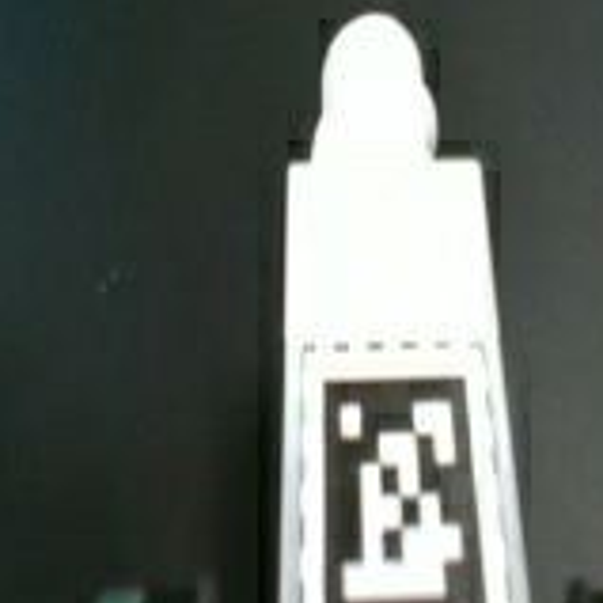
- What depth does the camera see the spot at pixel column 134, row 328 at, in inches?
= 4.8
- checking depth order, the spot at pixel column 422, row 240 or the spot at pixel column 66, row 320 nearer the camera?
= spot at pixel column 422, row 240
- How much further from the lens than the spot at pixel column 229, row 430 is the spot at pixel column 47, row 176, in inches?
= 0.9
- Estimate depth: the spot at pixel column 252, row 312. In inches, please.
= 4.8
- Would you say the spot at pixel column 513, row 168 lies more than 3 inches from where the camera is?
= yes
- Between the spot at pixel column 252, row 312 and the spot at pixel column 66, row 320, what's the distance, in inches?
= 1.4
